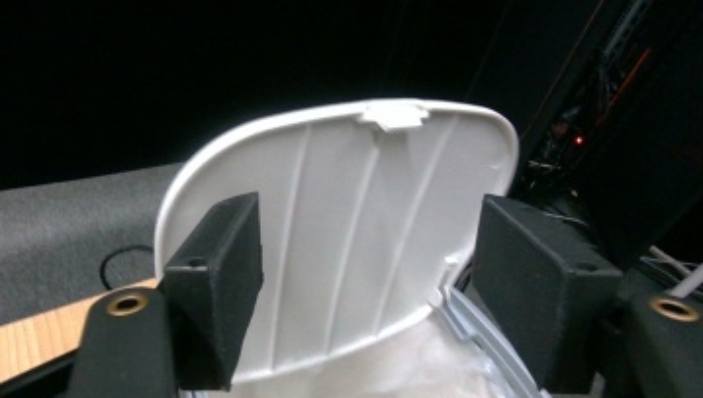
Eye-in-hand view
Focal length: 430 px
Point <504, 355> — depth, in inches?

Roughly 9.2 inches.

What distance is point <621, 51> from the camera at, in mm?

Depth: 1659 millimetres.

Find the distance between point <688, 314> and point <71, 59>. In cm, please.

approx 126.8 centimetres

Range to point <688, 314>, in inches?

That's 2.6 inches.

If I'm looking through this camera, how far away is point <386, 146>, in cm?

16.2 centimetres.

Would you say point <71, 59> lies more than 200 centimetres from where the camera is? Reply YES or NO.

NO

